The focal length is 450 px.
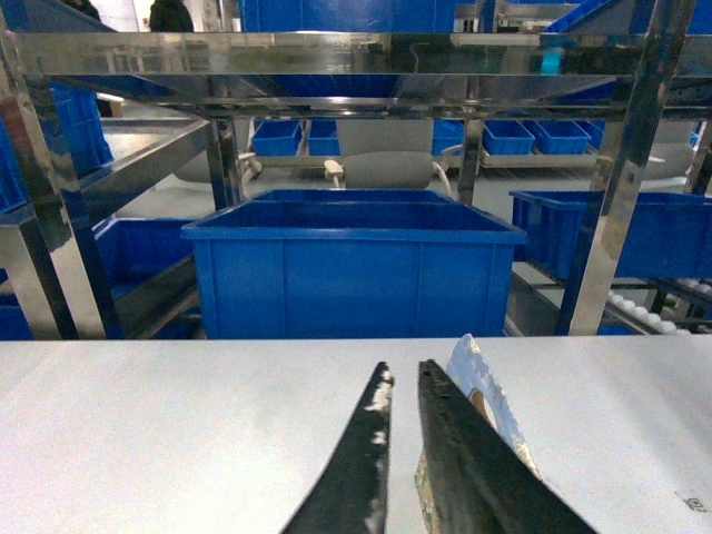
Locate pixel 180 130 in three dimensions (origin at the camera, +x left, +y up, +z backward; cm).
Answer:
(42.5, 33.8, -102.6)

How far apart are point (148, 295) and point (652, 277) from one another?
1071 millimetres

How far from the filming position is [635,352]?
0.559 meters

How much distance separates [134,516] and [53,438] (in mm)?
141

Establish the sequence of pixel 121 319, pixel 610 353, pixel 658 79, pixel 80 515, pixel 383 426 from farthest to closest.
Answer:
pixel 121 319, pixel 610 353, pixel 658 79, pixel 80 515, pixel 383 426

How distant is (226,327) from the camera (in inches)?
25.69

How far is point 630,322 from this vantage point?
83.4cm

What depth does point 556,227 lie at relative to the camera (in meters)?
1.004

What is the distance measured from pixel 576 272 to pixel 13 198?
2.491 feet

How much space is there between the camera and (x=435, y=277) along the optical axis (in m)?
0.630

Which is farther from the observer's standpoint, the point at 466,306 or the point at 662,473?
the point at 466,306

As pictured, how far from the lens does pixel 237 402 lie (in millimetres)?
485

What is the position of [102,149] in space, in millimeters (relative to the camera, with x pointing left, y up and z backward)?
(473, 230, -802)

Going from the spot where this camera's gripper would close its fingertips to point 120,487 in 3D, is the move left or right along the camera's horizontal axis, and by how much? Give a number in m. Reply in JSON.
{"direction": "left", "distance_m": 0.221}

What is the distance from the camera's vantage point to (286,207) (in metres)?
0.950

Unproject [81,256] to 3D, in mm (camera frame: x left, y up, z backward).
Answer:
(344, 26, -540)

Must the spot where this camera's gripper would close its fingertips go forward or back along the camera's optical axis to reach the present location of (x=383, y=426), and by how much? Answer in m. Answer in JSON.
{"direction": "back", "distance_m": 0.023}

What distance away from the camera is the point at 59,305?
0.585 m

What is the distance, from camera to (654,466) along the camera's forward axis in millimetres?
412

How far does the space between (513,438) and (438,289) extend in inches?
15.28

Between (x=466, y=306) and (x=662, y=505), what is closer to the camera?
(x=662, y=505)

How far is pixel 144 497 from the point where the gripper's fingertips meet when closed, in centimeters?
37.8

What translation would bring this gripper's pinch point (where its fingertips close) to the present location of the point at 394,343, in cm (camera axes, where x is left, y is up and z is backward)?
(-2.7, -6.1, -47.2)

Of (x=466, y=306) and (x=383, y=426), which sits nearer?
(x=383, y=426)

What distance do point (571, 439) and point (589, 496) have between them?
0.064 m

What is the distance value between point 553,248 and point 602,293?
488 mm

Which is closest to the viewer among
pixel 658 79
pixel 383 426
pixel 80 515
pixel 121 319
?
pixel 383 426
